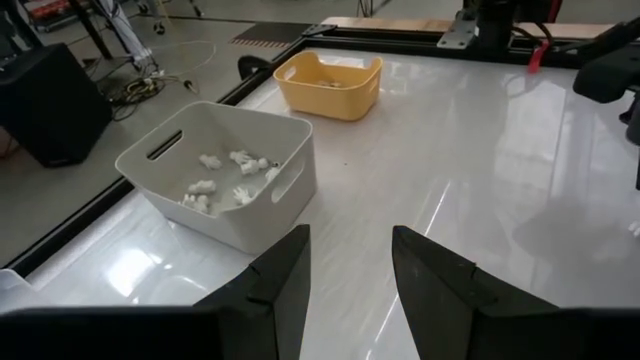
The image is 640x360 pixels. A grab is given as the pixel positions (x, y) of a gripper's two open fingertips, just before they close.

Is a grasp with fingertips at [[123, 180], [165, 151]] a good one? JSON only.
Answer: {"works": false, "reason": "slips"}

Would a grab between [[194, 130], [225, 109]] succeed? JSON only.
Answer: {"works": false, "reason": "off_balance"}

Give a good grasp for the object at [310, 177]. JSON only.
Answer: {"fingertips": [[184, 237], [224, 180]]}

